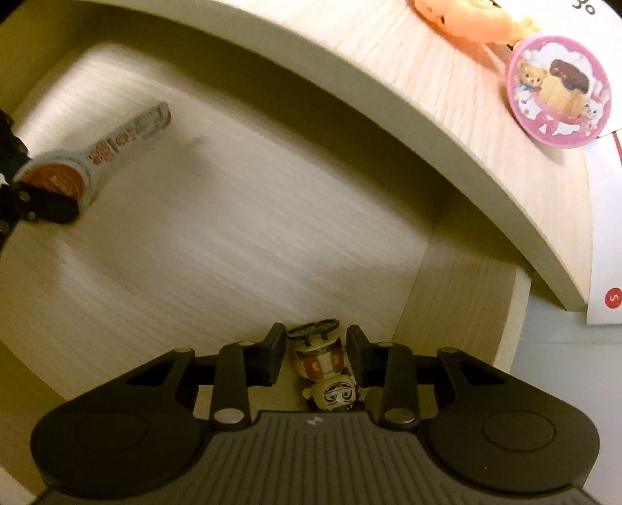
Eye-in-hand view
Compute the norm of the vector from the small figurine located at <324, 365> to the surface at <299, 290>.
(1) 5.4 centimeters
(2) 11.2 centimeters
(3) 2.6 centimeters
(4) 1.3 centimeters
1
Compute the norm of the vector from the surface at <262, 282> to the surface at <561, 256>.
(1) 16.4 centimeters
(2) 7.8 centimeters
1
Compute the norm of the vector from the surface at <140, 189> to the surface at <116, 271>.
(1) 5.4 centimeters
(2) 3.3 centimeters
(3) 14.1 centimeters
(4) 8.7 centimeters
1
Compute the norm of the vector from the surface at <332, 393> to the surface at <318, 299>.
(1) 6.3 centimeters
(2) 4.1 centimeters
1
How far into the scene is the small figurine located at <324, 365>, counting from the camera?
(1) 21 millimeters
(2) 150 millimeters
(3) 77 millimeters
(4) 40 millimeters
2
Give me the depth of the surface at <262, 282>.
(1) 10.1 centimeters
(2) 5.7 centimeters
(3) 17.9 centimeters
3
